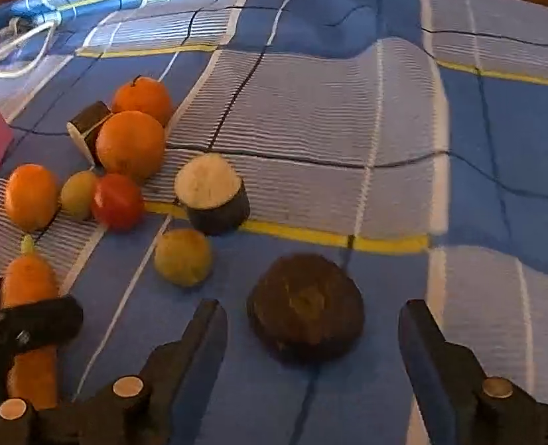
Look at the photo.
**Question:** Give me the depth of point 119,19.
**Answer:** around 37.2 cm

**Question:** What depth would a depth sensor at the camera report for point 262,377?
**Answer:** around 14.9 cm

**Question:** Give the depth of point 407,65 relative to the camera.
**Answer:** around 23.3 cm

**Question:** Range to point 40,396?
**Answer:** around 13.5 cm

**Question:** I wonder if point 502,268 is further away from the camera than point 51,14.
**Answer:** no

**Question:** Find out if point 138,205 is farther than 41 cm from the camera
**Answer:** no

